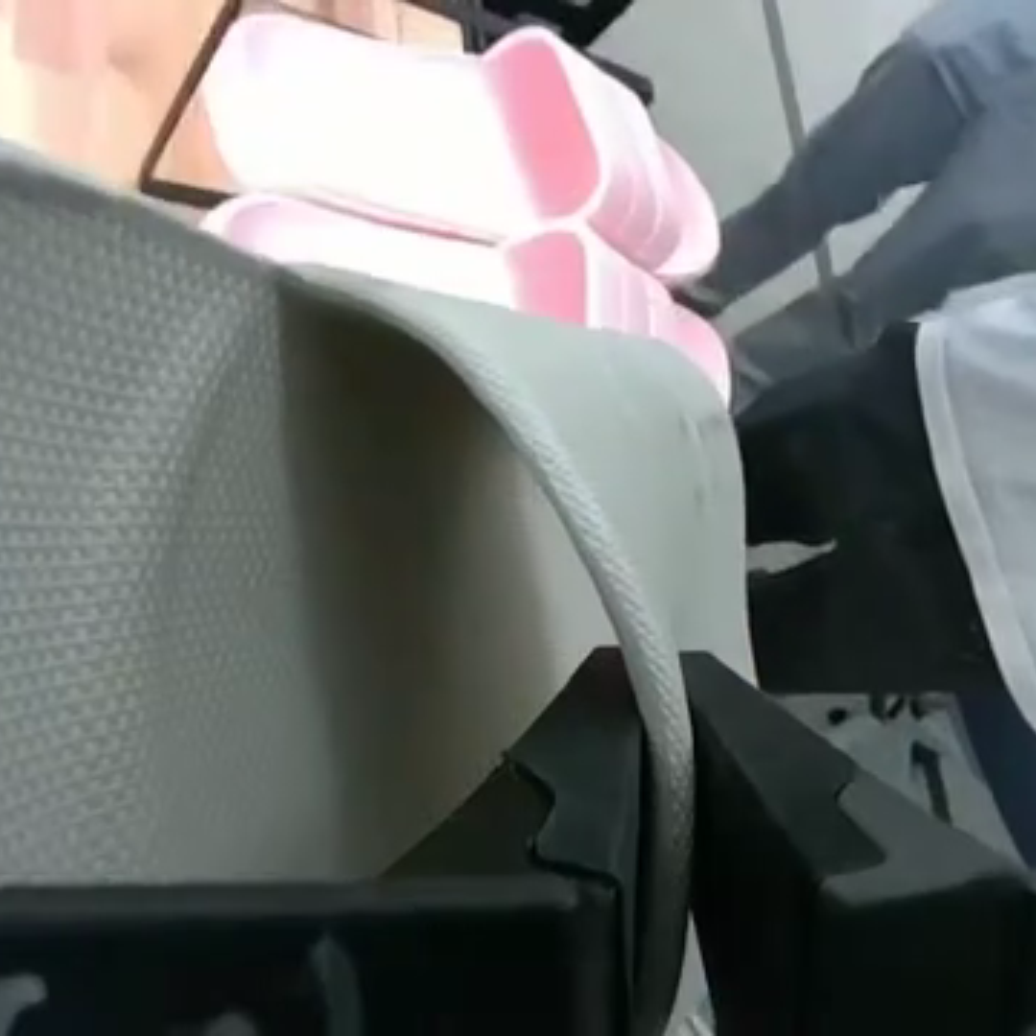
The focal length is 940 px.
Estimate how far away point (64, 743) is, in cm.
10.5
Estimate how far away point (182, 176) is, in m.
0.488
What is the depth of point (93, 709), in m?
0.109
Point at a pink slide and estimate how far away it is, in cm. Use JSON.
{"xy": [551, 274], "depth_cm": 36.8}
